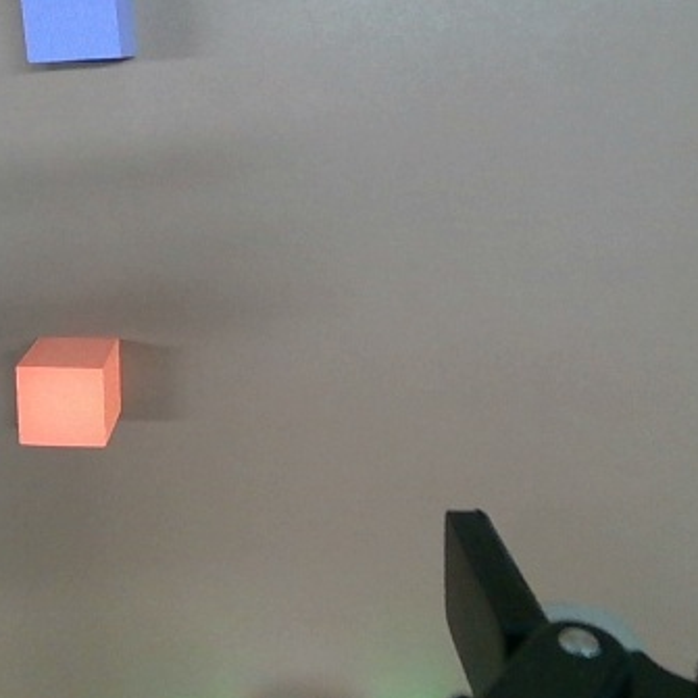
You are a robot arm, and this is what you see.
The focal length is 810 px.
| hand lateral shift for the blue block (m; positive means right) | -0.10 |
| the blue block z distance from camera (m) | 0.50 |
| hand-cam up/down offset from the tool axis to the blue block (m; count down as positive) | -0.16 |
